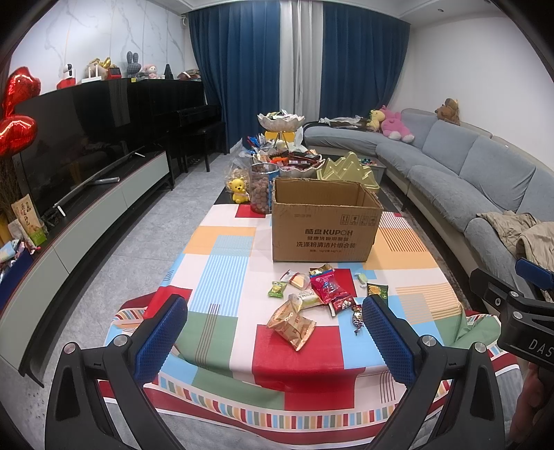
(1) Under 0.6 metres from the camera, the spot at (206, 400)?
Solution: yes
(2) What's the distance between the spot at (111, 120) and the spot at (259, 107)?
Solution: I'd say 183.7 centimetres.
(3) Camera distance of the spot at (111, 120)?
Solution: The camera is 113.9 centimetres from the spot at (111, 120).
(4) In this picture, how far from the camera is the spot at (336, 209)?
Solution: The camera is 40.1 centimetres from the spot at (336, 209).
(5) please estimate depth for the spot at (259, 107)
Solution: 240.3 centimetres or so.
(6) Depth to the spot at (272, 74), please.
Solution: The spot at (272, 74) sits about 213.5 centimetres away.
